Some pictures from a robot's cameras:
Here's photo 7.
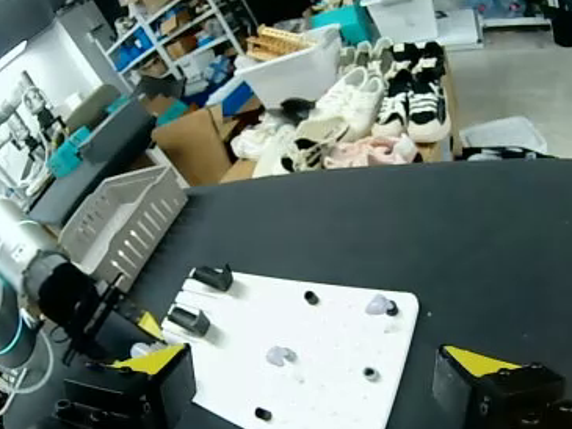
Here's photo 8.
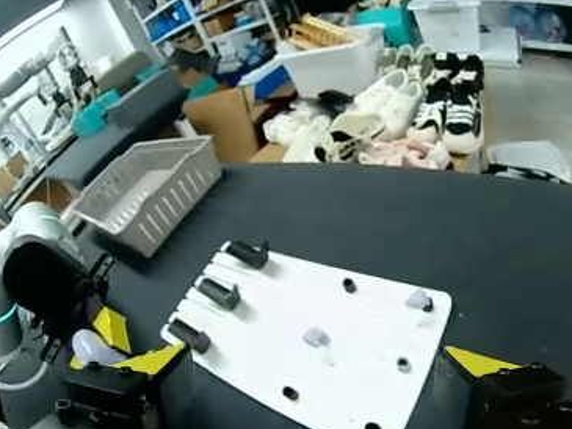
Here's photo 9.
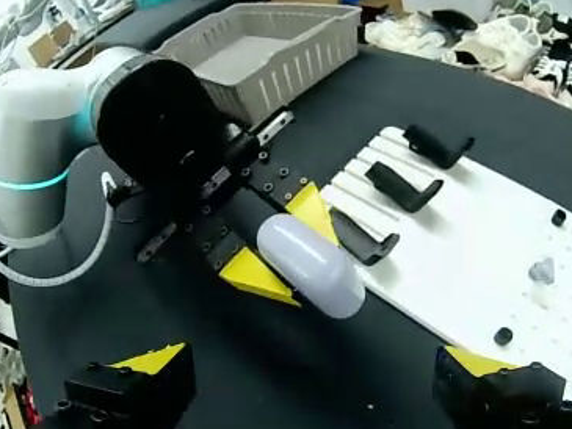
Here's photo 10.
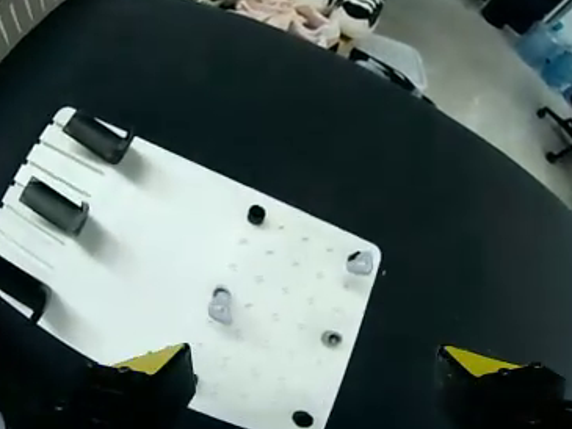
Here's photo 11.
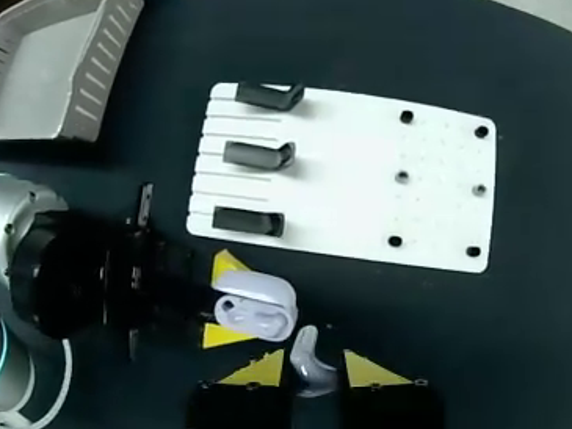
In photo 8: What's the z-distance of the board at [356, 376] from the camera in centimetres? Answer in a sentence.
The camera sees the board at [356, 376] at a depth of 25.1 centimetres.

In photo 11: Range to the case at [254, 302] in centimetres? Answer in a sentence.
In camera coordinates, the case at [254, 302] has a depth of 19.2 centimetres.

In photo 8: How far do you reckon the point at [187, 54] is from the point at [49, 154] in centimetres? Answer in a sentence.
The estimated distance from the point at [49, 154] to the point at [187, 54] is 232.4 centimetres.

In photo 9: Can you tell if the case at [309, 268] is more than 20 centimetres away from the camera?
No

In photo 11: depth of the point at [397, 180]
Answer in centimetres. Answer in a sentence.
From where the picture was taken, the point at [397, 180] is about 29.4 centimetres away.

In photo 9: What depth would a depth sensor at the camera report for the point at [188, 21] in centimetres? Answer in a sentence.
The distance between the lens and the point at [188, 21] is 108.2 centimetres.

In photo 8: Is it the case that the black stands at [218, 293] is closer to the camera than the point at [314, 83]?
Yes

